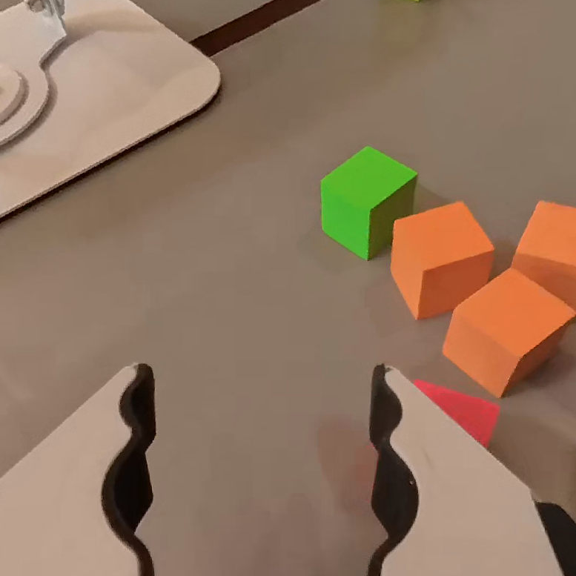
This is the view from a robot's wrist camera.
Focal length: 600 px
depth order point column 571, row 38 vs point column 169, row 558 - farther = Point column 571, row 38.
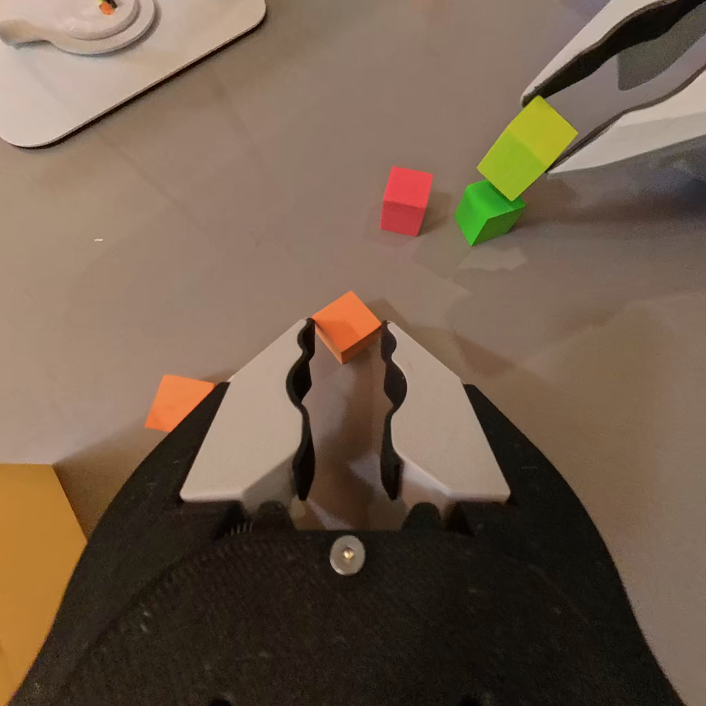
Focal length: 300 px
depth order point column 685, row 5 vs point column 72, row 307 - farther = Point column 72, row 307.
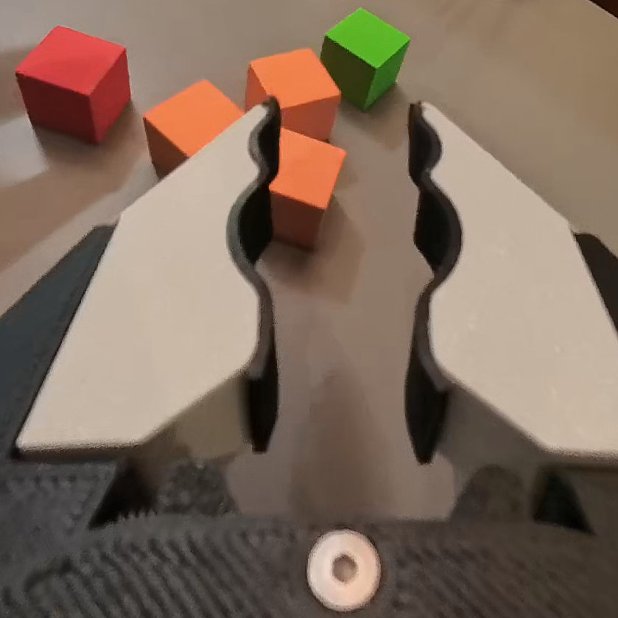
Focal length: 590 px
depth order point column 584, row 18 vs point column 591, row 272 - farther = Point column 584, row 18.
